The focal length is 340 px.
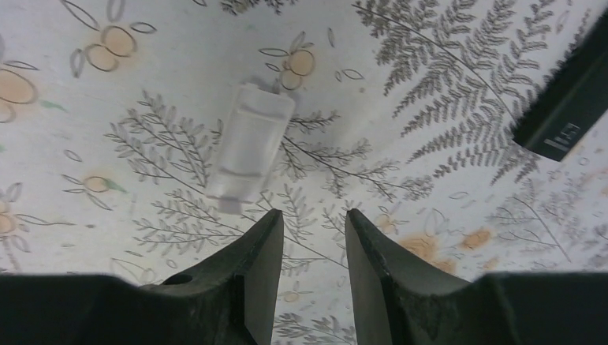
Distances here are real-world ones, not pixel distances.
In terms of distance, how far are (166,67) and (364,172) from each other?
0.099 meters

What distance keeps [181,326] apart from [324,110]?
4.27 inches

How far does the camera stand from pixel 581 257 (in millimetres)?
298

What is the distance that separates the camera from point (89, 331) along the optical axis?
0.031 meters

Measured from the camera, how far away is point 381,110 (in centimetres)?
15.0

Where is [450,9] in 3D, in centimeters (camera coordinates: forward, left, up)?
(13.0, -5.7, 6.3)

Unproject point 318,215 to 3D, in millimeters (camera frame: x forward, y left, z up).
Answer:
(179, -8, -22)

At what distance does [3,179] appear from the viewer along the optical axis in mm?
127

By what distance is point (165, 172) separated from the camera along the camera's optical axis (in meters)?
0.142

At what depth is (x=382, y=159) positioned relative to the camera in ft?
0.547

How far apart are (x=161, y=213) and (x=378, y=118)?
4.17 inches

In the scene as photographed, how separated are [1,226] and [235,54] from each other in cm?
11.6

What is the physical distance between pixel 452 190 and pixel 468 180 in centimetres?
1.1

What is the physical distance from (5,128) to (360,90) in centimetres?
12.8

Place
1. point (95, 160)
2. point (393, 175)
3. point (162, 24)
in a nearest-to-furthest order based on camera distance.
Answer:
point (162, 24) → point (95, 160) → point (393, 175)

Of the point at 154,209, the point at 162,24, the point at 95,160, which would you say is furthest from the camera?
the point at 154,209

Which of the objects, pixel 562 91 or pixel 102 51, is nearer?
pixel 102 51

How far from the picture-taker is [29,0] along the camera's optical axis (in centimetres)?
9.8

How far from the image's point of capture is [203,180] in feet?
0.488

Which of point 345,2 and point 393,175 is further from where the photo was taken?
point 393,175

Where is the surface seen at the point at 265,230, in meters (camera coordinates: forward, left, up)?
(0.114, 0.013, -0.019)

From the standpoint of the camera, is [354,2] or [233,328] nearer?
[233,328]

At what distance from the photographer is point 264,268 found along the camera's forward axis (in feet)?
0.324
